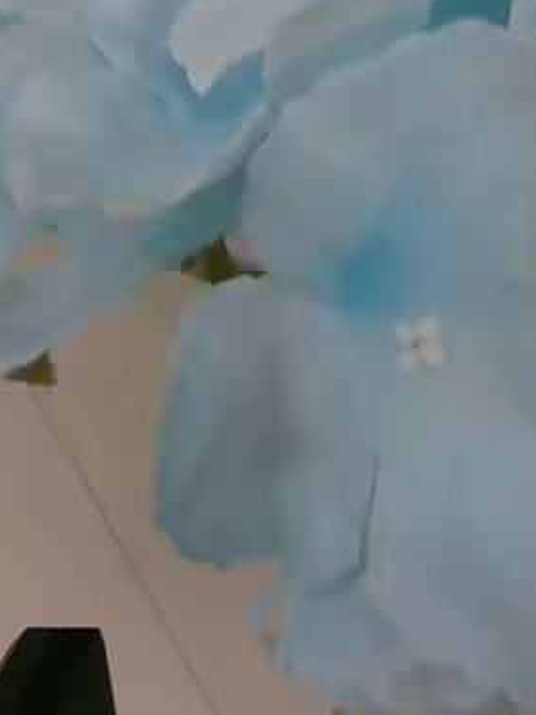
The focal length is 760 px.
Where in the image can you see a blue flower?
[431, 233]

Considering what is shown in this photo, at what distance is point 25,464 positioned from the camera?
230 millimetres

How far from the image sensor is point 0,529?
0.244 m

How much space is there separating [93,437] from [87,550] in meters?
0.040

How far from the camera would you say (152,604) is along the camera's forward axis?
240 mm

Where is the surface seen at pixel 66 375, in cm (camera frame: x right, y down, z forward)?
(-5.5, 0.4, 21.3)

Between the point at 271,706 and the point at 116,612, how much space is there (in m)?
0.056

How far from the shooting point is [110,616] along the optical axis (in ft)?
0.810

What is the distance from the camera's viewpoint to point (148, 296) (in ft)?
0.645

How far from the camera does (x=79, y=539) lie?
0.777 feet

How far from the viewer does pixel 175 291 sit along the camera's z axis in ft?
0.635

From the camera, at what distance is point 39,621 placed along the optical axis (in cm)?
25.6

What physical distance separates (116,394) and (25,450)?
0.121 ft

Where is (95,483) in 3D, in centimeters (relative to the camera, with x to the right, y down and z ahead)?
(-4.9, 3.6, 22.7)
